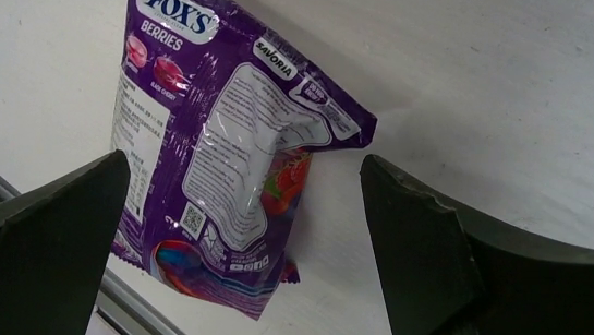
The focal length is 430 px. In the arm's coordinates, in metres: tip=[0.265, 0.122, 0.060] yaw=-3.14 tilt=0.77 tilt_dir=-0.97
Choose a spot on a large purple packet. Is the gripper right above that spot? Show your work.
Large purple packet: pixel (223, 110)
Where the gripper would land: (248, 161)
Offset right in the image ≈ -0.017 m
Offset up in the image ≈ 0.014 m
Image right, in the arm's axes = (cos(yaw), sin(yaw)) = (cos(-3.14), sin(-3.14)) = (-1.000, -0.002)
Image up, in the arm's axes = (-sin(yaw), cos(yaw)) = (0.002, -1.000)
Move = offset right * image right + offset up * image up = -0.017 * (-1.000, -0.002) + 0.014 * (0.002, -1.000) = (0.017, -0.014) m
New position = tip + move = (0.265, 0.122) + (0.017, -0.014) = (0.282, 0.108) m
Length of the move = sqrt(0.017^2 + (-0.014)^2) = 0.022 m
Lined up (within 0.02 m)? 0.022 >= 0.02, so no
